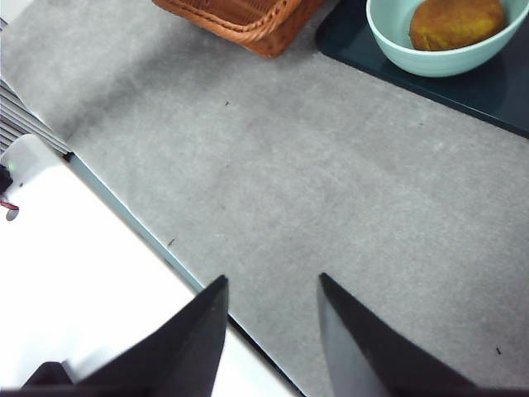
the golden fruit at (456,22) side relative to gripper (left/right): Right.
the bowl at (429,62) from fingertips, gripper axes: 12 centimetres right, then 6 centimetres up, then 19 centimetres forward.
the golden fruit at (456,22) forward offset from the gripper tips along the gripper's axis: 21 centimetres.
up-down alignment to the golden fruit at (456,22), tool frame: 9 centimetres up.
